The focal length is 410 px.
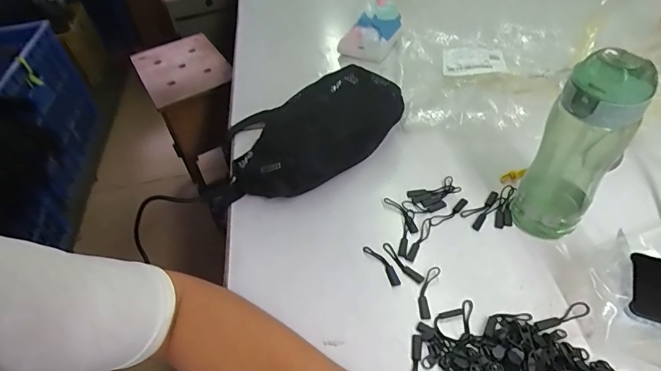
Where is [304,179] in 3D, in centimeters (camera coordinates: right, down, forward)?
(-3.3, -0.7, 52.3)

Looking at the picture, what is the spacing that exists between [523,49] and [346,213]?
457 millimetres

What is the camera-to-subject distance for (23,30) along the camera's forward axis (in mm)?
1519

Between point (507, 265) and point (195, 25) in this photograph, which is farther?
point (195, 25)

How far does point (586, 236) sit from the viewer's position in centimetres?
46.9

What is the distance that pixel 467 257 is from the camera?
1.523 ft

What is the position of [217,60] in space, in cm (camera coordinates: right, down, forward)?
(-33.7, -37.4, 122.3)

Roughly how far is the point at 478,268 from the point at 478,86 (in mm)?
308

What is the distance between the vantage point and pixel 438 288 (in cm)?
44.0

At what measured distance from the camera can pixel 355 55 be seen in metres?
0.766

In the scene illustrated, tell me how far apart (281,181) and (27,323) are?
0.304 metres

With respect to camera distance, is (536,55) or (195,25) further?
(195,25)

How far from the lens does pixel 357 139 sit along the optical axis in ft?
1.744

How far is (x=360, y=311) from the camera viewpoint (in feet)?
1.410

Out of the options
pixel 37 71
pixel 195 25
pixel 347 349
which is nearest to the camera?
pixel 347 349

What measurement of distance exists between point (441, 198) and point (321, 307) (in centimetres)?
20.8

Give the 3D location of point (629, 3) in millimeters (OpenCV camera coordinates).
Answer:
(487, -297, 673)

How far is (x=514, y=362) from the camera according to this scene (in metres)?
0.372

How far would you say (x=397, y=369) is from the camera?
0.386m

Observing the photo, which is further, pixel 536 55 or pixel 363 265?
pixel 536 55

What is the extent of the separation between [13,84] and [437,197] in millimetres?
1661

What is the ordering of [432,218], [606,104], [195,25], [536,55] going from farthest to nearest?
[195,25] > [536,55] > [432,218] > [606,104]

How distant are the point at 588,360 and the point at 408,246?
19.8cm
